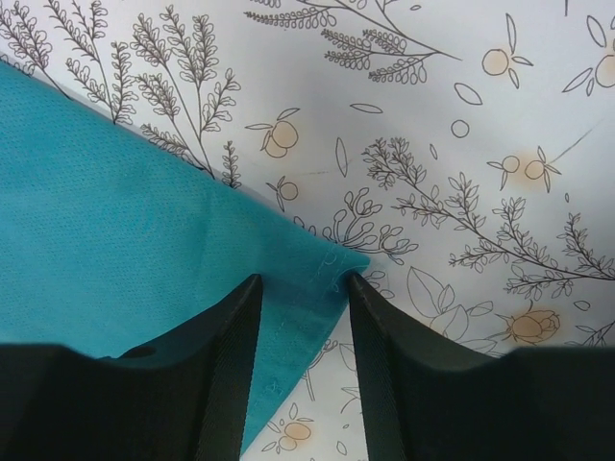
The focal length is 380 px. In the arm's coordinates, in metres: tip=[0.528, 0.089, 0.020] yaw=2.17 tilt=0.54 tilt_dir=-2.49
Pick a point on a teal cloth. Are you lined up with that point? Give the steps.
Teal cloth: pixel (122, 242)
Going straight down, the gripper lands at: (304, 278)
Gap right in the picture ≈ -0.073 m
Gap up in the picture ≈ 0.015 m
Picture right, in the arm's axes = (cos(yaw), sin(yaw)) = (cos(2.17), sin(2.17)) = (-0.564, 0.826)
Picture up, in the arm's axes = (-sin(yaw), cos(yaw)) = (-0.826, -0.564)
Move = gap right × picture right + gap up × picture up = -0.073 × (-0.564, 0.826) + 0.015 × (-0.826, -0.564) = (0.029, -0.069) m
New position = tip + move = (0.528, 0.089) + (0.029, -0.069) = (0.557, 0.020) m
Length of the move = √(0.029² + (-0.069)²) = 0.075 m
Lined up (within 0.02 m)? 0.075 ≥ 0.02, so no
